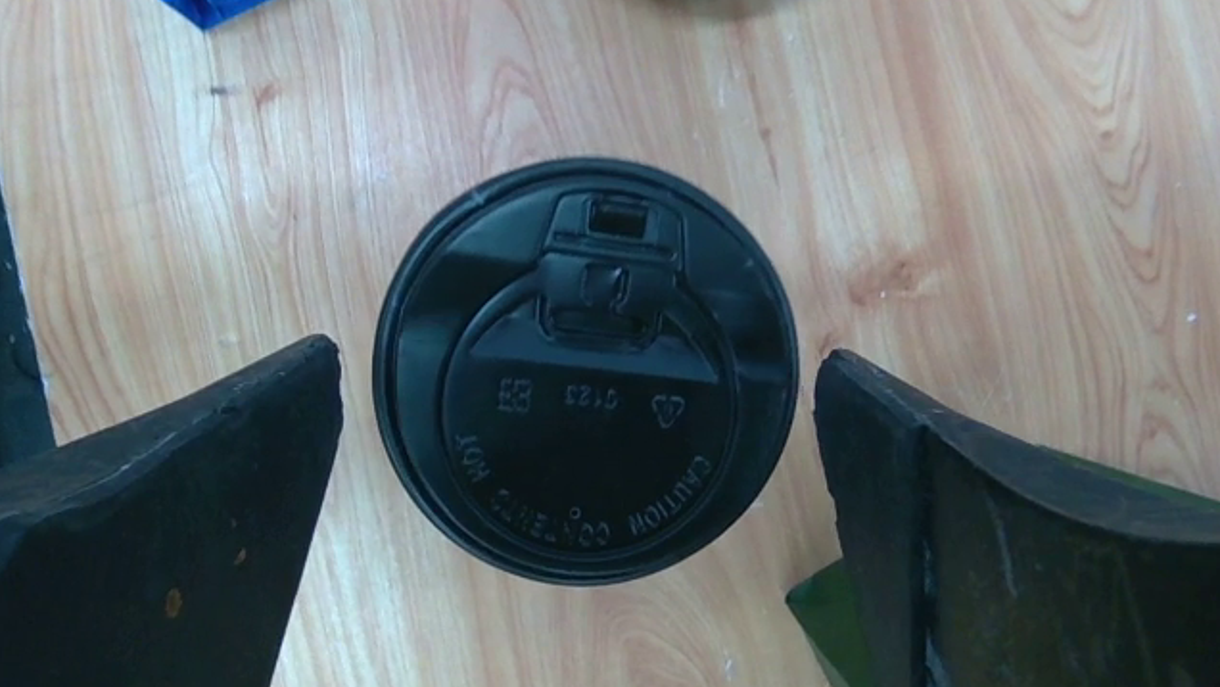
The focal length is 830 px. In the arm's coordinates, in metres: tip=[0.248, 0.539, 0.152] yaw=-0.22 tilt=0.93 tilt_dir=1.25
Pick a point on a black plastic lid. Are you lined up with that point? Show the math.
Black plastic lid: at (586, 350)
Where the gripper would land if lowered straight down: (571, 353)
Offset right in the image ≈ 0.003 m
Offset up in the image ≈ 0.001 m
Image right, in the arm's axes = (cos(yaw), sin(yaw)) = (cos(-0.22), sin(-0.22)) = (0.976, -0.218)
Image up, in the arm's axes = (-sin(yaw), cos(yaw)) = (0.218, 0.976)
Move = offset right × image right + offset up × image up = 0.003 × (0.976, -0.218) + 0.001 × (0.218, 0.976) = (0.003, 0.000) m
New position = tip + move = (0.248, 0.539) + (0.003, 0.000) = (0.251, 0.539) m
Length of the move = √(0.003² + 0.000²) = 0.003 m
Lined up (within 0.02 m)? 0.003 < 0.02, so yes
